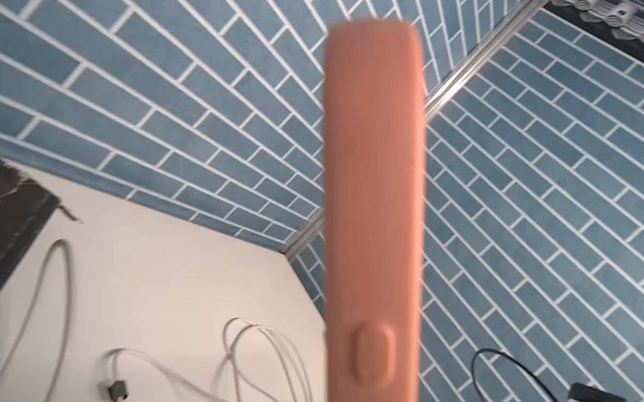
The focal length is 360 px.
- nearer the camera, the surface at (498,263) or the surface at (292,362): The surface at (292,362)
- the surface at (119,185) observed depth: 0.556m
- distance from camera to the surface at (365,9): 0.575m
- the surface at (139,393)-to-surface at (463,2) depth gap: 0.338m
